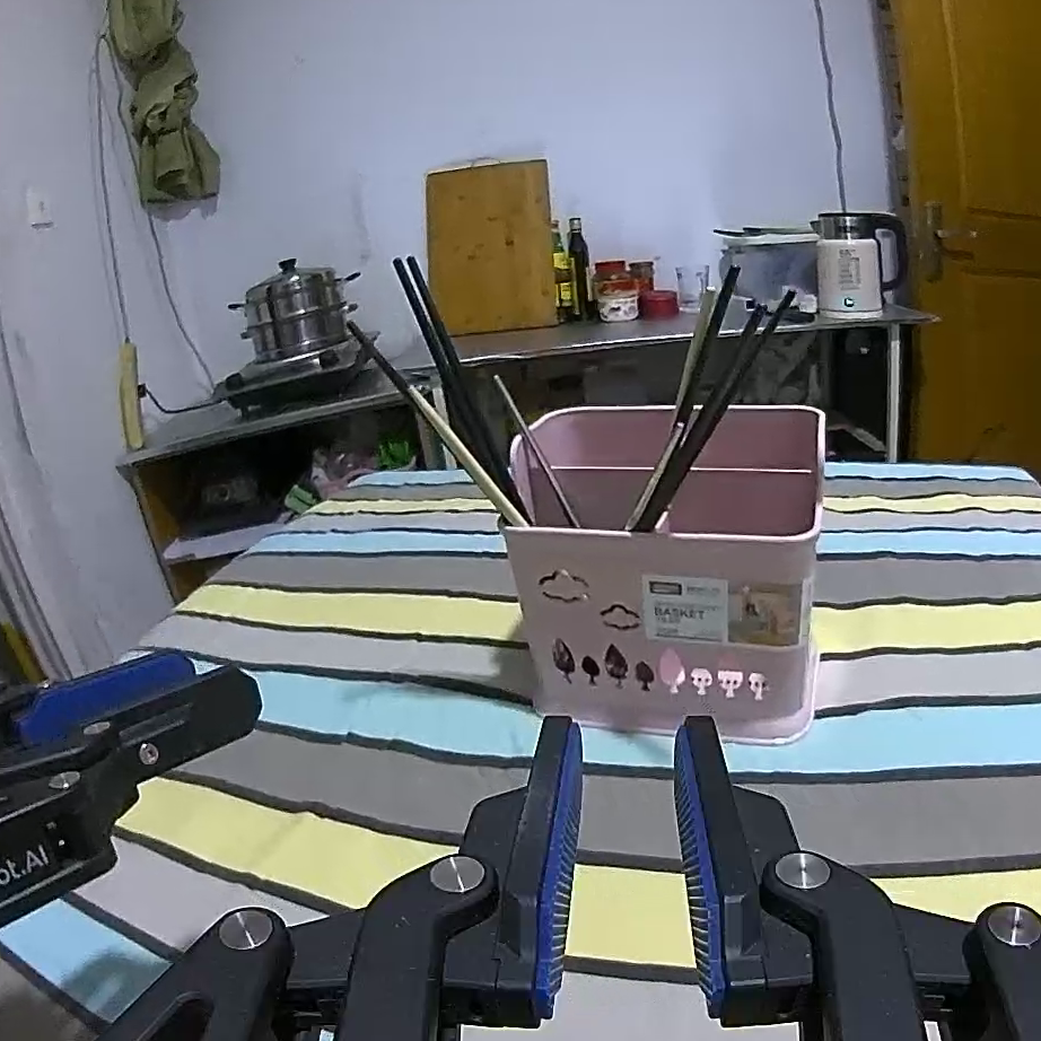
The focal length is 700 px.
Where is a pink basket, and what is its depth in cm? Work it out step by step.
Location: (667, 624)
Opposite edges: (510, 564), (811, 575)
Span in the image = √((811 − 510)² + (575 − 564)²) = 301 px
Real span ≈ 13.7 cm
Depth = focal length × real span / span in the image = 700 × 13.7 / 301 = 31.9 cm
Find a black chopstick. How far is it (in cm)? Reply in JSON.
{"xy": [685, 452], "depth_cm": 27.8}
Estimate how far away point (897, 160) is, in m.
1.623
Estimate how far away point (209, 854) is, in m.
0.276
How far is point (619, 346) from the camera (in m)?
1.330
